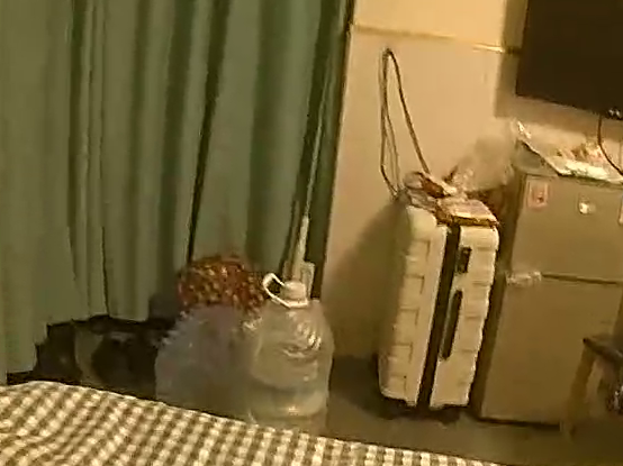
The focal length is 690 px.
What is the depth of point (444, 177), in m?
2.265
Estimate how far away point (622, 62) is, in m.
2.038
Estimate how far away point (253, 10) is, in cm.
222.9
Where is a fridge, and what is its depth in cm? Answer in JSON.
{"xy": [567, 230], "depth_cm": 191.6}
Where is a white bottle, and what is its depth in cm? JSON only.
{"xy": [286, 347], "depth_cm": 180.0}
